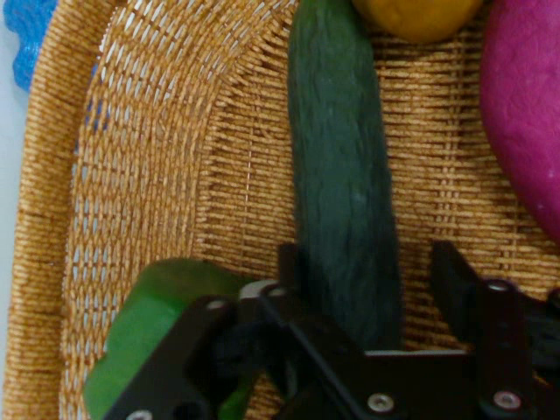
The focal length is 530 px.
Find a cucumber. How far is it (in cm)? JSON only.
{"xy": [348, 279], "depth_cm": 18.3}
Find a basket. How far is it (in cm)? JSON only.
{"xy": [158, 157], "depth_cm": 26.9}
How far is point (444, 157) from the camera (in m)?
0.23
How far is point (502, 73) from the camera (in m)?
0.18
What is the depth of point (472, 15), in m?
0.21
